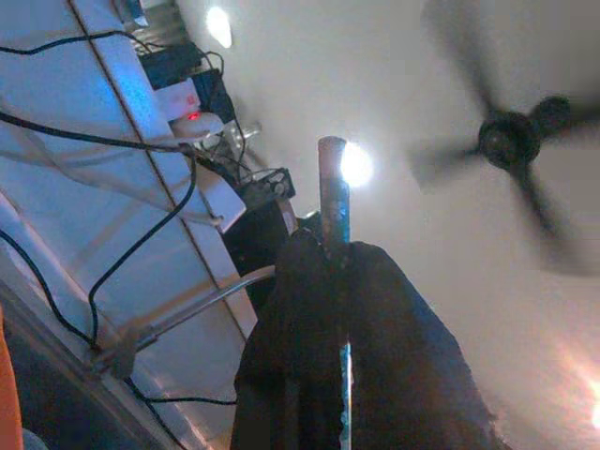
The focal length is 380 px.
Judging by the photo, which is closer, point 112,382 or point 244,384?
point 244,384

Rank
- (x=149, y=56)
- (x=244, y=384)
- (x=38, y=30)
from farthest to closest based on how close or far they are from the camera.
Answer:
(x=149, y=56)
(x=38, y=30)
(x=244, y=384)

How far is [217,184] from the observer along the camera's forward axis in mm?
526

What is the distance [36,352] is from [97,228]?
16.2cm

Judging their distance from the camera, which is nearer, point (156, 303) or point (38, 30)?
point (38, 30)

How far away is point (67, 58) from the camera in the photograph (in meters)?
0.41

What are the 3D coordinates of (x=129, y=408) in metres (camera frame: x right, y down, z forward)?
(-0.264, 0.275, 0.596)

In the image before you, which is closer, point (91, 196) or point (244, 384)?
point (244, 384)

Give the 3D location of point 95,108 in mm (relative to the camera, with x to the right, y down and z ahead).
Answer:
(-237, -143, 440)

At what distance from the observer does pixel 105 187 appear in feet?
1.60

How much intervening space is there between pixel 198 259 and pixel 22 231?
227 millimetres

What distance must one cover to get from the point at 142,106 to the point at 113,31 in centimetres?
8.3

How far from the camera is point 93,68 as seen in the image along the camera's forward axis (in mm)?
422

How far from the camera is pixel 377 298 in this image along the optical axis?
7.4 cm

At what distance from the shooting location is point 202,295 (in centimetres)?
61.3

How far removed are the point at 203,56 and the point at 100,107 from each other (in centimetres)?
17.1

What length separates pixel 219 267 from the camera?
1.973 ft

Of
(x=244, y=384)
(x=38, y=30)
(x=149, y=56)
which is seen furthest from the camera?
(x=149, y=56)

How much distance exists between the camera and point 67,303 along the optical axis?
521mm

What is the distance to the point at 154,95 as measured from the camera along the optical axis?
460mm

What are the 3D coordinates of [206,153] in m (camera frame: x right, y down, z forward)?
(-0.134, -0.113, 0.551)

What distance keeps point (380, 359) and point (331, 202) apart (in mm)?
40

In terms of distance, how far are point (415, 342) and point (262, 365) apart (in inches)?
1.03
